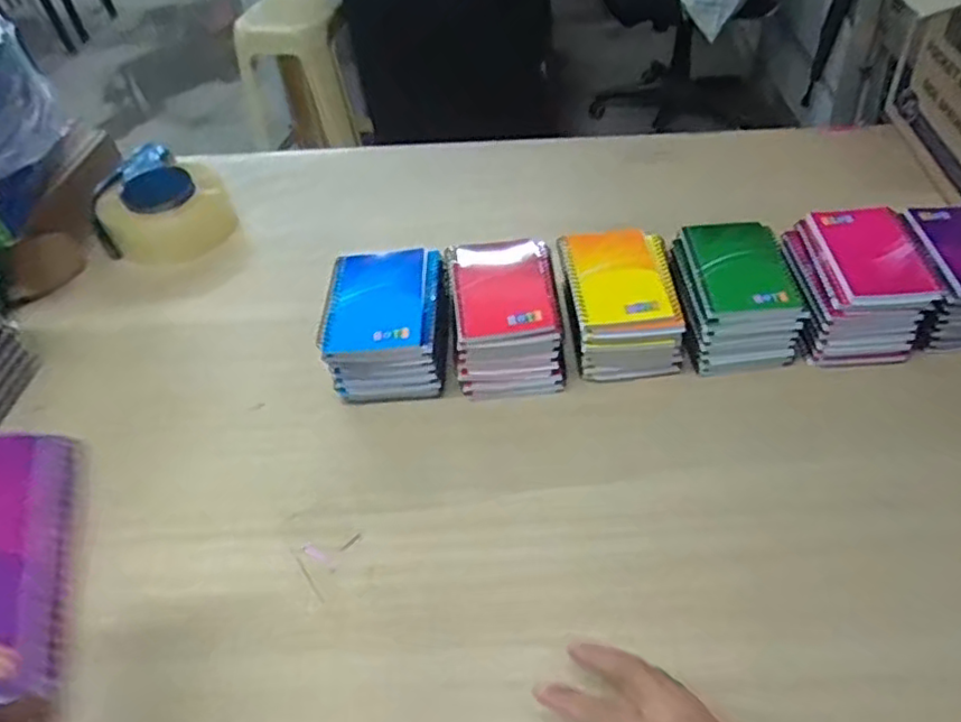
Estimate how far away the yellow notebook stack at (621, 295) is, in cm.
65.7
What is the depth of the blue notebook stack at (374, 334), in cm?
65.4
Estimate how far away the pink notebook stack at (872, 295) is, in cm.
67.4
